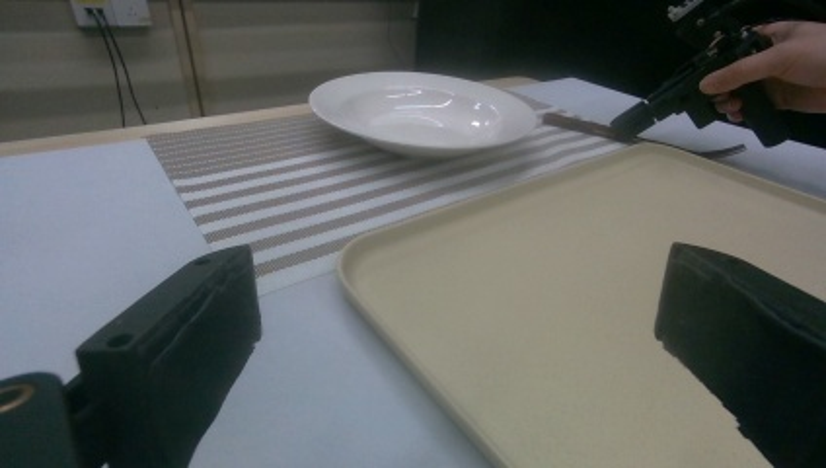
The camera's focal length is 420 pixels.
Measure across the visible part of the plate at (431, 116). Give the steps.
True size ≈ 20.3 cm
Edge pixels: (309, 105), (536, 124)
Apparent size = √((536 - 309)² + (124 - 105)²) = 228 px
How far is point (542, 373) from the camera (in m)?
0.193
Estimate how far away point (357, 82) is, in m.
0.451
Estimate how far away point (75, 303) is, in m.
0.207
